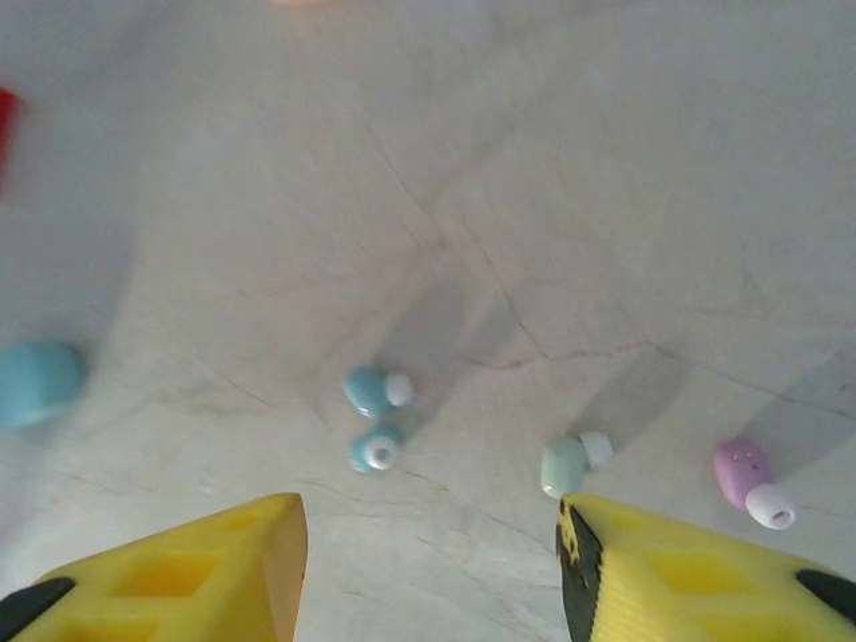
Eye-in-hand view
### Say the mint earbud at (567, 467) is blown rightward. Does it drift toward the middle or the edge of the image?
the edge

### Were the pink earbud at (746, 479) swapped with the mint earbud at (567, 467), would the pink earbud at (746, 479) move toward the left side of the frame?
yes

